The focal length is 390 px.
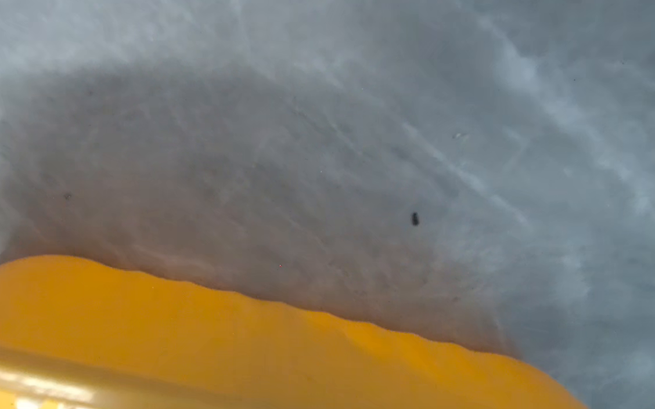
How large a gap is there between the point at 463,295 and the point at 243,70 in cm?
10.3

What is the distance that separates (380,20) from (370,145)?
3.2 centimetres

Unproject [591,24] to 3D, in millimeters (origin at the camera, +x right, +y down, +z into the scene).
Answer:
(69, -46, 130)

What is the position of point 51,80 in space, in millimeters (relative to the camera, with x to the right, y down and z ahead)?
(-79, -34, 100)

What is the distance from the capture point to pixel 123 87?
105 millimetres

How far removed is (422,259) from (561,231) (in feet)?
0.147

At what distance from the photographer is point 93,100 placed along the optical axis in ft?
0.340

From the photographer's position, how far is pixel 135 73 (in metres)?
0.105

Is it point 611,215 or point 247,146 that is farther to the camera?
point 611,215

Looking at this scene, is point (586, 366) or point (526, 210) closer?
point (526, 210)

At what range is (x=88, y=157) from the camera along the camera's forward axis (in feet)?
0.353

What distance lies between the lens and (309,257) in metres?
0.133

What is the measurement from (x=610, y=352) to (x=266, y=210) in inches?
5.43

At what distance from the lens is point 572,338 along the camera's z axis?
0.163m

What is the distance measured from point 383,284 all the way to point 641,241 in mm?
85

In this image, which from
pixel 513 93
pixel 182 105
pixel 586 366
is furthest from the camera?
pixel 586 366

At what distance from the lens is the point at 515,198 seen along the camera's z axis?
14.1 centimetres

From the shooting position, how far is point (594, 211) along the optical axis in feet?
0.487

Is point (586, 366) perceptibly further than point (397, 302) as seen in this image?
Yes

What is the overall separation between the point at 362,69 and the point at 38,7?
0.091 metres

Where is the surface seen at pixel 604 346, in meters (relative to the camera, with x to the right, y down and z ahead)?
(0.097, 0.049, 0.167)

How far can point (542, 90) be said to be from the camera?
0.133 metres

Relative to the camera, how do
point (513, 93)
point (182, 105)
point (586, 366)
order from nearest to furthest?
point (182, 105)
point (513, 93)
point (586, 366)
